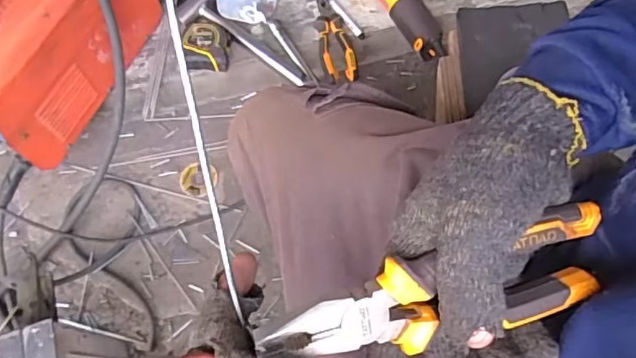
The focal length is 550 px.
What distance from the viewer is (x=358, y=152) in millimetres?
525

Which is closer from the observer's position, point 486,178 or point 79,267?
point 486,178

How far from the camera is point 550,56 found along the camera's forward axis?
31.0cm

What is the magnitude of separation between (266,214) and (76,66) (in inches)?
16.17

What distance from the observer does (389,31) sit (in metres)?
0.932

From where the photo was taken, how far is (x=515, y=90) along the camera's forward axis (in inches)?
11.47

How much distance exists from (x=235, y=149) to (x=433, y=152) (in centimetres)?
23.5

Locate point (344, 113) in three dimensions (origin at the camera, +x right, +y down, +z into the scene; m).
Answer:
(0.027, -0.068, 0.558)

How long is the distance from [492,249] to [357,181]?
26.2cm

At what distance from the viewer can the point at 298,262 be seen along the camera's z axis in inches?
20.42

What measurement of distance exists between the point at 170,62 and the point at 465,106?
498mm

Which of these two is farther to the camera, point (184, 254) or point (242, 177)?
point (184, 254)

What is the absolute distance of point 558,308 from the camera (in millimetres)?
309

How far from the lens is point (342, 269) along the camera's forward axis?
1.663 ft

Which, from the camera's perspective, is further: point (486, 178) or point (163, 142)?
point (163, 142)

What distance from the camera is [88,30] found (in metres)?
0.769

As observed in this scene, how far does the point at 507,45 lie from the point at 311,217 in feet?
1.077

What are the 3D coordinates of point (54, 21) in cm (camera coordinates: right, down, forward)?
(-33.8, -20.2, 69.5)

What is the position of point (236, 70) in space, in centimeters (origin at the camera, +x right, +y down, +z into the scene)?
(-13.7, -18.5, 91.6)

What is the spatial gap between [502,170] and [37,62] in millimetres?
644

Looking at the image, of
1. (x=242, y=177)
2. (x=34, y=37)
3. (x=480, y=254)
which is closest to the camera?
(x=480, y=254)

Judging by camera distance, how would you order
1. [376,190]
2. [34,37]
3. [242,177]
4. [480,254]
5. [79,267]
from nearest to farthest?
[480,254] → [376,190] → [242,177] → [34,37] → [79,267]

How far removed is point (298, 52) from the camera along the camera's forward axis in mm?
908
